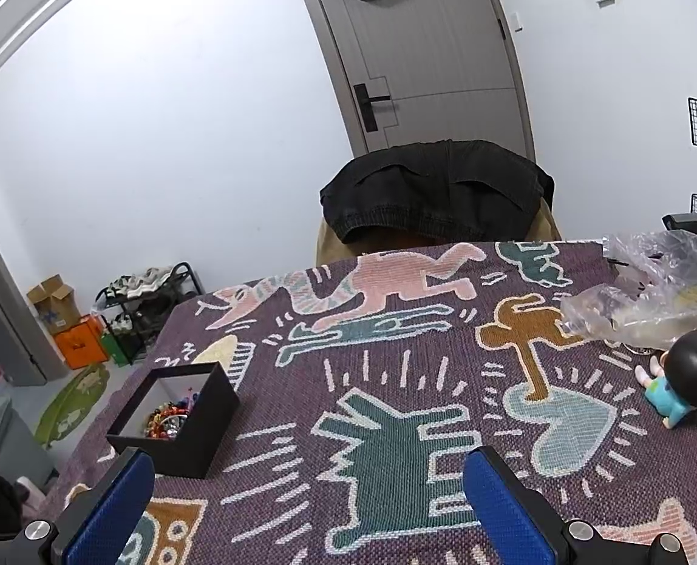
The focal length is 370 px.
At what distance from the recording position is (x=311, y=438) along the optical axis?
0.33 m

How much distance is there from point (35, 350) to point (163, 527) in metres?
2.85

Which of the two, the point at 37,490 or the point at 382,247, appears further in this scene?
the point at 37,490

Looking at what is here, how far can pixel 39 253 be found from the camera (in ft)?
6.37

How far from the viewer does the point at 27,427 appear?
3.478 ft

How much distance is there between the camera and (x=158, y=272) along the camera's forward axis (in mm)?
1884

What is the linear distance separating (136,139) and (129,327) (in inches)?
42.84

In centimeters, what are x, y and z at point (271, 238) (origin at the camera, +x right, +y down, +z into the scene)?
(-39.2, -23.4, 191.1)

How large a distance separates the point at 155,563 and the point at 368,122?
1744 mm

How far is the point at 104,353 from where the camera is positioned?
216.2 cm

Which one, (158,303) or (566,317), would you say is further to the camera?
(158,303)

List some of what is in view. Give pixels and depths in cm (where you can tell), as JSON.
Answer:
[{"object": "black jacket", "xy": [434, 187], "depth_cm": 74.9}, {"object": "beads", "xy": [171, 415], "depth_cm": 34.9}, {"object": "crumpled clear plastic bag", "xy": [677, 290]}]

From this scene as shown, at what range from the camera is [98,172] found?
5.655 feet

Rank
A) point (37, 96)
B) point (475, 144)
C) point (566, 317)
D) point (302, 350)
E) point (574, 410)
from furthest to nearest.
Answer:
point (37, 96) > point (475, 144) > point (302, 350) > point (566, 317) > point (574, 410)

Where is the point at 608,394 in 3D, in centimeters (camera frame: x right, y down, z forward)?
(25.5, 9.4, 28.5)

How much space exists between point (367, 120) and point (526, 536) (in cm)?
176.5

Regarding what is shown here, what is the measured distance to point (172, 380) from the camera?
15.77 inches

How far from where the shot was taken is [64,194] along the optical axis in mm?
1765
